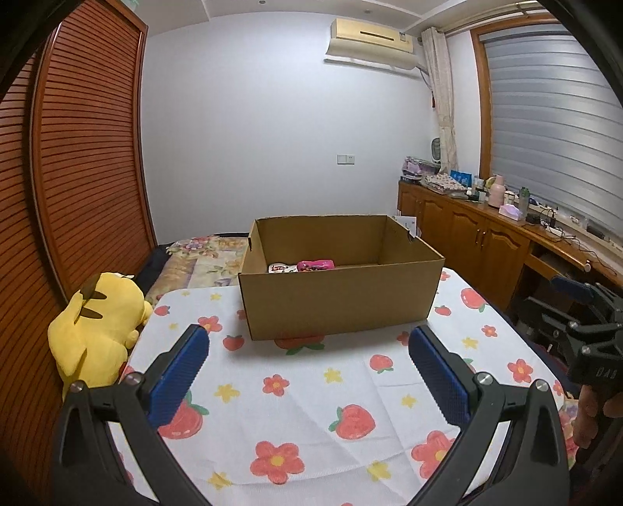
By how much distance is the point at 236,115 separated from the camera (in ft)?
5.579

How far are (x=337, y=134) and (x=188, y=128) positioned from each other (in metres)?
1.329

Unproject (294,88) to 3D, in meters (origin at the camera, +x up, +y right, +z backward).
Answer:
(1.455, -0.130, -1.685)

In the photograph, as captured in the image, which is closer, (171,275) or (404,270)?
(404,270)

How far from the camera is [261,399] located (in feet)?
0.831

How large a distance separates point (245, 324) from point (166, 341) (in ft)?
0.467

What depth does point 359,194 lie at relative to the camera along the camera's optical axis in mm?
2239

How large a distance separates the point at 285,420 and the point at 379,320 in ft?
0.692

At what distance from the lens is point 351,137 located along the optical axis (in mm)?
1971

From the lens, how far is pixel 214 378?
275 mm

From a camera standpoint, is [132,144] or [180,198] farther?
[180,198]

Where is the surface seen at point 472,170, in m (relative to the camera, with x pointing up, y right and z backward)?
(0.763, 1.423, -1.636)

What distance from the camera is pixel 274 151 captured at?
6.285 feet

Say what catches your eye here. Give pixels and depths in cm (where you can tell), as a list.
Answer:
- strawberry-print tablecloth [312,393]: 26.3 cm
- yellow plush toy [99,323]

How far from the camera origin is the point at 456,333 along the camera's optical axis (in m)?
0.339

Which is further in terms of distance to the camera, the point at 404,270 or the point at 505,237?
the point at 505,237

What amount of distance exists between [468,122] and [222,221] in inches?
95.70

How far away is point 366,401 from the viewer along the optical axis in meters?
0.249
